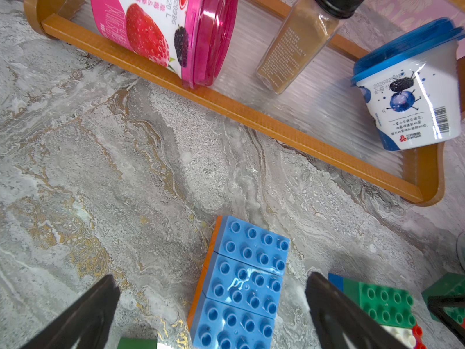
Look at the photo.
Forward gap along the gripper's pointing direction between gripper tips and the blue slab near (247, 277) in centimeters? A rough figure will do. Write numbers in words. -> Five centimetres
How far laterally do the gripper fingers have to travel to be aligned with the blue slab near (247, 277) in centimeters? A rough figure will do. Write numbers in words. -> Right three centimetres
